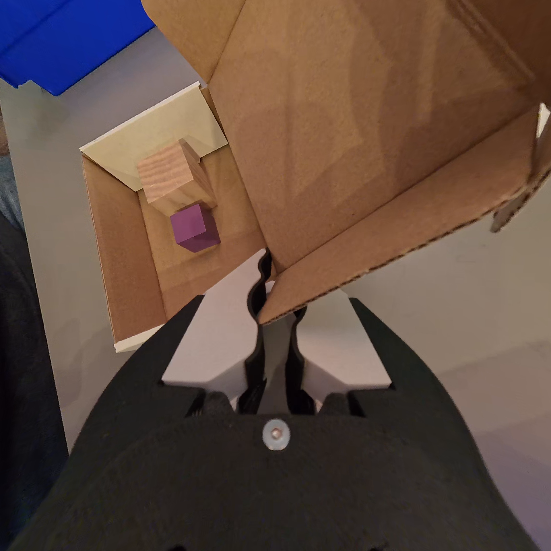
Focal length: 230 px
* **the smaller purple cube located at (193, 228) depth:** 17.1 cm
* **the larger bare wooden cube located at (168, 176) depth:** 16.9 cm
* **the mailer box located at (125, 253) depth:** 17.4 cm
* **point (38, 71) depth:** 25.2 cm
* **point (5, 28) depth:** 21.5 cm
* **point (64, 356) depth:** 21.0 cm
